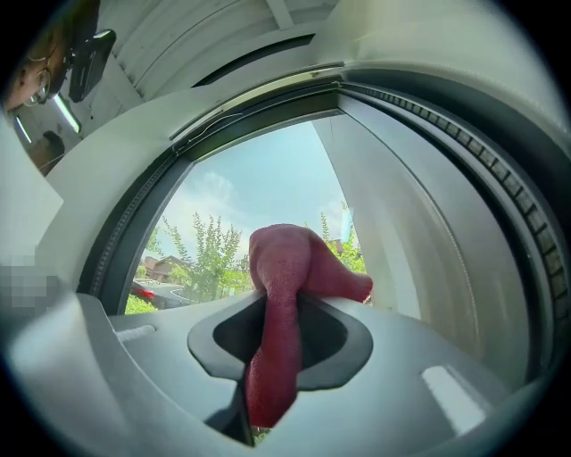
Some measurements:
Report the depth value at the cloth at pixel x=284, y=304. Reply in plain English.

The estimated depth of the cloth at pixel x=284, y=304 from the camera is 8.9 cm.

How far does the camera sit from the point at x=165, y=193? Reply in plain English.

The depth of the point at x=165, y=193 is 39.9 cm.

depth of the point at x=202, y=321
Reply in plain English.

The point at x=202, y=321 sits 5.1 cm from the camera.

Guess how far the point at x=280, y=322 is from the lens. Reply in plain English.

The distance from the camera to the point at x=280, y=322 is 8.3 cm.

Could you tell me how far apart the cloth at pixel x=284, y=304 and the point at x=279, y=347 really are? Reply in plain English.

A string stretched from the cloth at pixel x=284, y=304 to the point at x=279, y=347 would measure 3.2 cm.

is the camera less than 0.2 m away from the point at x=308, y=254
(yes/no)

Yes

